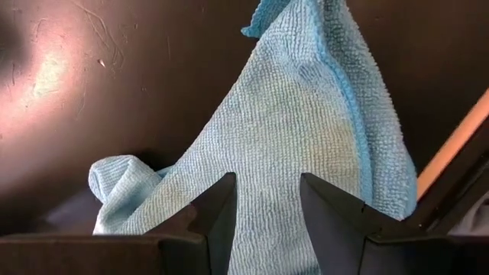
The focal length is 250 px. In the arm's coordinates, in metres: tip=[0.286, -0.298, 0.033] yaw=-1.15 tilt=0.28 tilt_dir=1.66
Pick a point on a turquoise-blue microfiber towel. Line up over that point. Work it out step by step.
Turquoise-blue microfiber towel: at (304, 118)
Where the gripper would land: (276, 168)
Gap right in the picture ≈ 0.012 m
Gap up in the picture ≈ 0.025 m
Picture right, in the arm's axes = (cos(yaw), sin(yaw)) = (cos(-1.15), sin(-1.15)) = (0.408, -0.913)
Picture up, in the arm's axes = (-sin(yaw), cos(yaw)) = (0.913, 0.408)
Move = gap right × picture right + gap up × picture up = 0.012 × (0.408, -0.913) + 0.025 × (0.913, 0.408) = (0.028, -0.001) m
Goal = tip + move = (0.286, -0.298) + (0.028, -0.001) = (0.314, -0.299) m
Distance to move = √(0.028² + (-0.001)²) = 0.028 m
Lined up before the move (within 0.02 m)? 0.028 ≥ 0.02, so no
